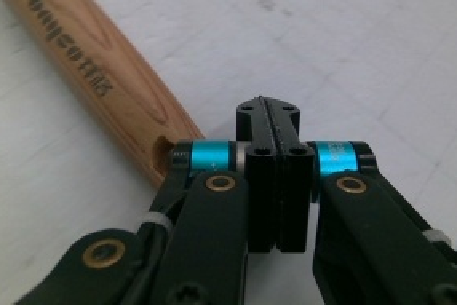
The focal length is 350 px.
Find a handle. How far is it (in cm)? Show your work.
Pixel: (117, 85)
Endpoints: (57, 68), (112, 24)
Size in the image = sqrt((112 - 57)**2 + (68 - 24)**2) = 70 px
Real size ~ 2.2 cm
Depth = focal length * real size / size in the image = 350 * 2.2 / 70 = 11.0 cm
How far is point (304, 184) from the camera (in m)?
0.071
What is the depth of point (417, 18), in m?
0.155
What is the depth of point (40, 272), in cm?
9.1
